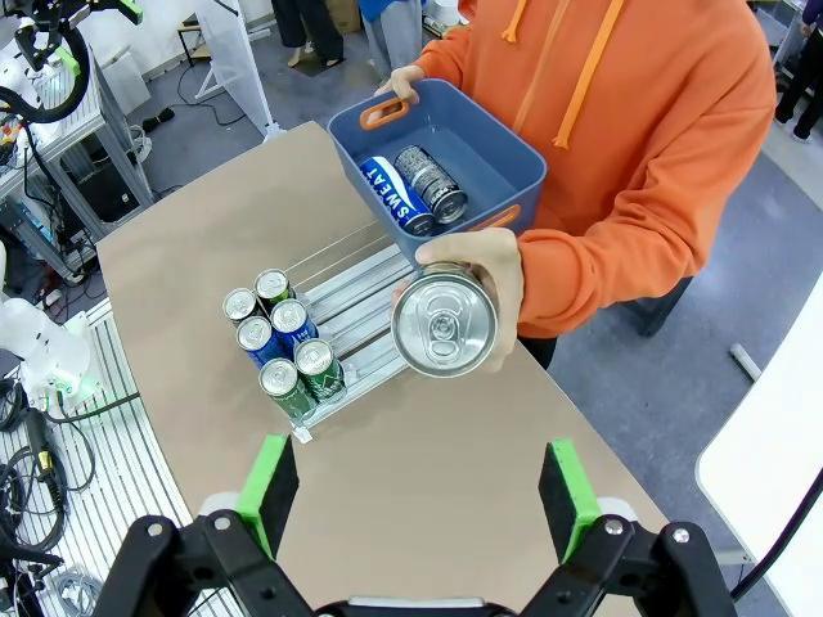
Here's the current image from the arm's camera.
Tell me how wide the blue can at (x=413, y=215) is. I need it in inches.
To grasp the blue can at (x=413, y=215), the gripper must open about 1.6 inches.
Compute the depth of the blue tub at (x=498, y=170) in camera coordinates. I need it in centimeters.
In this image, the depth of the blue tub at (x=498, y=170) is roughly 61.6 centimeters.
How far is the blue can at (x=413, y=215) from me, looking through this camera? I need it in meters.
Looking through the camera, the blue can at (x=413, y=215) is about 0.542 meters away.
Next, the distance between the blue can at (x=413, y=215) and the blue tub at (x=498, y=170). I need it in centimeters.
A straight line from the blue can at (x=413, y=215) to the blue tub at (x=498, y=170) would be 16.4 centimeters long.
